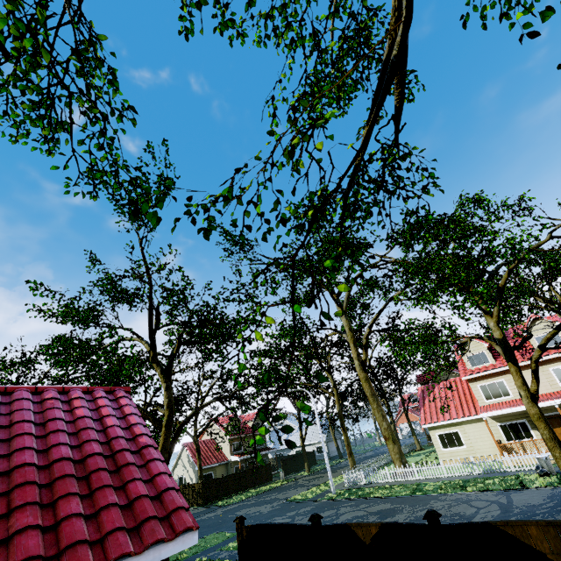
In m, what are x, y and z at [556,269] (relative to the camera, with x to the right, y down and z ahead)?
(33.91, -1.35, 34.50)

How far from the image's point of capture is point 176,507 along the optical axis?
17.5 ft

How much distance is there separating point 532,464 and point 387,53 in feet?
90.2

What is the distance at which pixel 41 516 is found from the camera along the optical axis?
437cm

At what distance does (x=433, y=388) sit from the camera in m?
28.8

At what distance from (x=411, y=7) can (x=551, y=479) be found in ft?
76.9

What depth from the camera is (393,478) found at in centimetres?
2302

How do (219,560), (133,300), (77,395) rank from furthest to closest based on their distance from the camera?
(219,560), (133,300), (77,395)

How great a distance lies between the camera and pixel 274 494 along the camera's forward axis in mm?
28859

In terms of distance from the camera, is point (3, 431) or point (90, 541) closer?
point (90, 541)

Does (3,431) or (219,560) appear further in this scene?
(219,560)

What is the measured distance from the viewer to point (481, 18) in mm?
4156

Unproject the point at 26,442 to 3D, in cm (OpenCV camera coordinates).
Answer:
(-488, 311, 539)

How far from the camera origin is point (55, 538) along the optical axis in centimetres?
417

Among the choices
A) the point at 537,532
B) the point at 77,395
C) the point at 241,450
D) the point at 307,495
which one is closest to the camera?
the point at 537,532

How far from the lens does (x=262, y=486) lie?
35875 mm

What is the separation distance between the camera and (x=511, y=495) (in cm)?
1479

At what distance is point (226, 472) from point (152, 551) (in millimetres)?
43295

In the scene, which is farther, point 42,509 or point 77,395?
point 77,395

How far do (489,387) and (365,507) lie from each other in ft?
46.6

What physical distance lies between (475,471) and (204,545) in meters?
19.4

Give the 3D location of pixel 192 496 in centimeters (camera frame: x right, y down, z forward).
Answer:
(-1015, 2489, 3231)

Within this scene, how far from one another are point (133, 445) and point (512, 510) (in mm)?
16829
